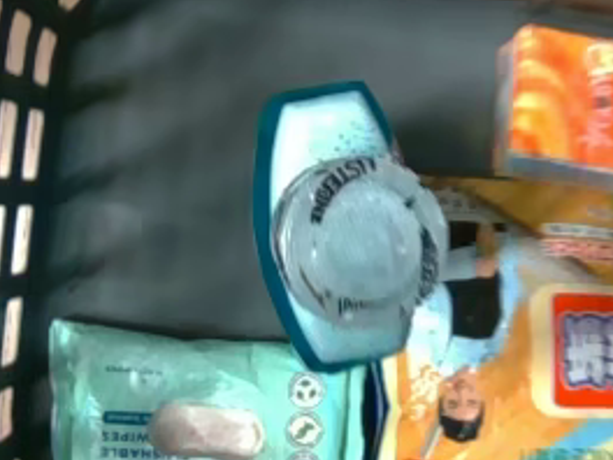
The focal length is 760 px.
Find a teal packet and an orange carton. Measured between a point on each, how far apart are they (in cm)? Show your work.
Teal packet: at (205, 433), depth: about 29.0 cm
Orange carton: at (602, 96), depth: about 27.6 cm
Offset in the image plane: about 19.4 cm
Depth offset = 29.0 - 27.6 = 1.4 cm
Straight-line distance = sqrt(offset in the image plane^2 + depth offset^2) = sqrt(19.4^2 + 1.4^2) = 19.5 cm
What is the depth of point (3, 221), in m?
0.263
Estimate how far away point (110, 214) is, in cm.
30.7
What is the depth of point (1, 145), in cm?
25.2
